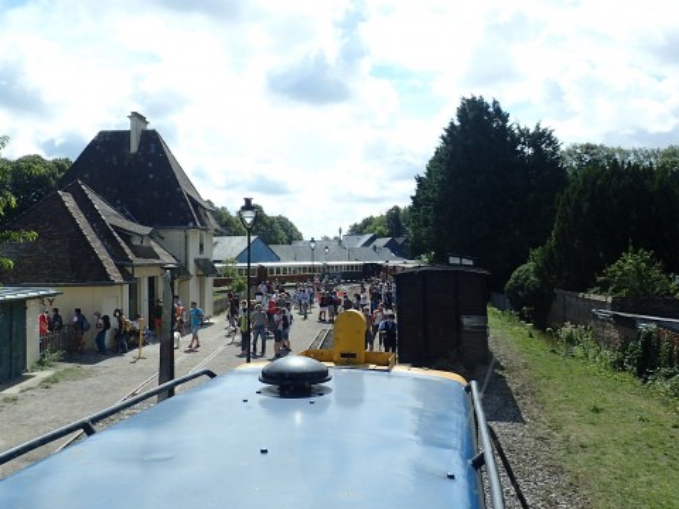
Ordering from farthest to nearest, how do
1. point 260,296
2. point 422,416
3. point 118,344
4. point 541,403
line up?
point 260,296
point 118,344
point 541,403
point 422,416

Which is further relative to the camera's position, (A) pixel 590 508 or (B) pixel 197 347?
(B) pixel 197 347

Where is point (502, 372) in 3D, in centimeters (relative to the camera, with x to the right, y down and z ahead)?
(416, 302, 1956)

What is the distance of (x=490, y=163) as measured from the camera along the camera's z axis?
4935 cm

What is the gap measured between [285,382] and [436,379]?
1552 millimetres

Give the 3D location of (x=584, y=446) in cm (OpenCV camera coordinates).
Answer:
(393, 308, 1238)

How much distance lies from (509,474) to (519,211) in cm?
4361

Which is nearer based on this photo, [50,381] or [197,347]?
[50,381]

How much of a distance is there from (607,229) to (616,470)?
24.0 meters

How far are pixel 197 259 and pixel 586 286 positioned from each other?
18752 millimetres

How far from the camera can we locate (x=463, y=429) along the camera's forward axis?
16.8 ft

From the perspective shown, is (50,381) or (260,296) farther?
(260,296)

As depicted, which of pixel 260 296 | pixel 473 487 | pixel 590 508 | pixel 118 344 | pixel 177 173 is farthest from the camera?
pixel 177 173

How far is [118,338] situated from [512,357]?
44.3ft

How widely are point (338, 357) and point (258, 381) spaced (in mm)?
1490

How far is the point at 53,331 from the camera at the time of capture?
24.4 m

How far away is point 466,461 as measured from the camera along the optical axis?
4.37 meters

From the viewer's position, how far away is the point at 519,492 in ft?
19.6

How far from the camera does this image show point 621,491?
32.7 ft

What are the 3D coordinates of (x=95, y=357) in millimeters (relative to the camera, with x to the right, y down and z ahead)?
(-8134, 3422, 24689)

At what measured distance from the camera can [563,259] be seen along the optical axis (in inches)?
1329

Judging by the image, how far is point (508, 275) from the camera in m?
48.9

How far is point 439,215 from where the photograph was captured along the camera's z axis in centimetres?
5004
